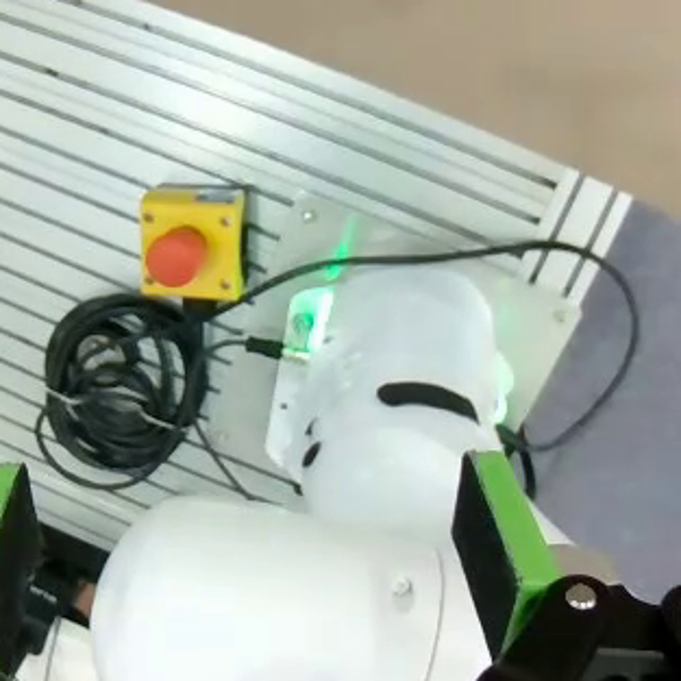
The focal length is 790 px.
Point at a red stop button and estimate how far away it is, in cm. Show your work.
Location: (175, 262)
Edge pixels: (155, 279), (201, 232)
Apparent span = sqrt((201 - 155)**2 + (279 - 232)**2) = 66 px
Real span ~ 4.7 cm
Distance from the camera = focal length * real span / apparent span = 790 * 4.7 / 66 = 56.3 cm
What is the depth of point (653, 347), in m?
1.321
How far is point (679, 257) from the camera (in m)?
1.263
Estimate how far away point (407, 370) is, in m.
0.440
